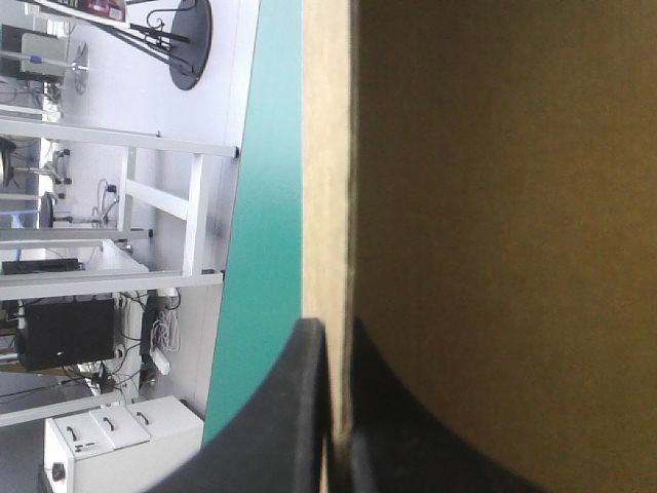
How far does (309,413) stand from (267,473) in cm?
1.7

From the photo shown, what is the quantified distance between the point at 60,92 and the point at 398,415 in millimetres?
4776

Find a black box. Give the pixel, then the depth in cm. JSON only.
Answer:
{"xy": [67, 333], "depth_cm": 234.7}

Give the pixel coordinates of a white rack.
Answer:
(164, 204)

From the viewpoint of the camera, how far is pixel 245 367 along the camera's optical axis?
0.529 meters

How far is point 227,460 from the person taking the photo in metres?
0.066

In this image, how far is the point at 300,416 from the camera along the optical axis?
7.7 centimetres

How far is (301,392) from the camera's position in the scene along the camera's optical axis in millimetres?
84

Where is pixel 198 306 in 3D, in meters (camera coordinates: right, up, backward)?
(-0.502, -0.341, -2.028)

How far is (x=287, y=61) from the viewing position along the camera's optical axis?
432mm

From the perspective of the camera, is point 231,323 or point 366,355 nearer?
point 366,355

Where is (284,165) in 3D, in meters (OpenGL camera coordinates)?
(-0.034, 0.048, -0.438)

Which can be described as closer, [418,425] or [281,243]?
[418,425]

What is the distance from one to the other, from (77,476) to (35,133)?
3.755ft

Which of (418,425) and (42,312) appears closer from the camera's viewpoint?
(418,425)

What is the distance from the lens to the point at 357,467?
6.4 centimetres

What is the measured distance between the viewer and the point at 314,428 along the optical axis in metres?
0.077

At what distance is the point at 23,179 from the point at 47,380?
6.000 feet

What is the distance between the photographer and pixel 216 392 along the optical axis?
1.911 ft
